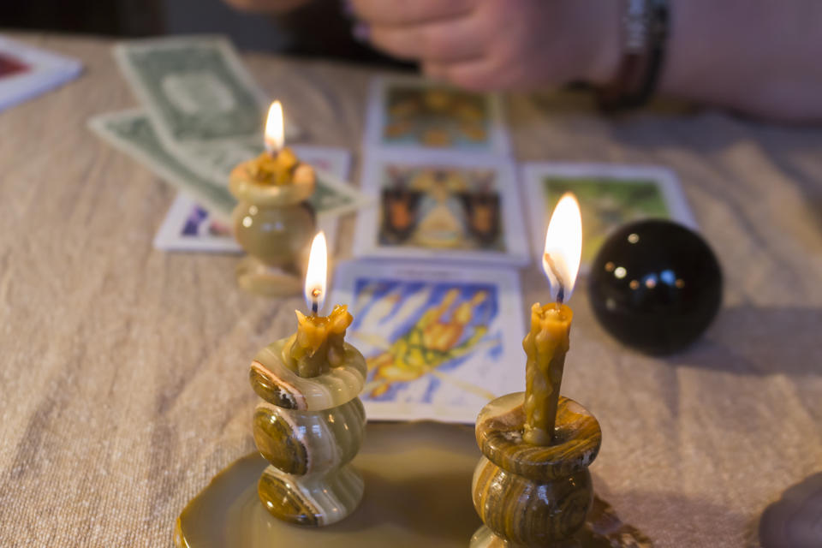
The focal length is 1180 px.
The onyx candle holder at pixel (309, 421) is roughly 1.3 in across.
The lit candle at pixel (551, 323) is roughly 0.5 in across.
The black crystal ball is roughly 2.0 in across.
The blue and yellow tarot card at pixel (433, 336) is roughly 2.5 in across.
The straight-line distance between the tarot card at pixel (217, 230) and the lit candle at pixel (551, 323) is 9.0 in.
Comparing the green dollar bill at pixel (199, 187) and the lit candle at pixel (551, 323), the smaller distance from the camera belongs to the lit candle.
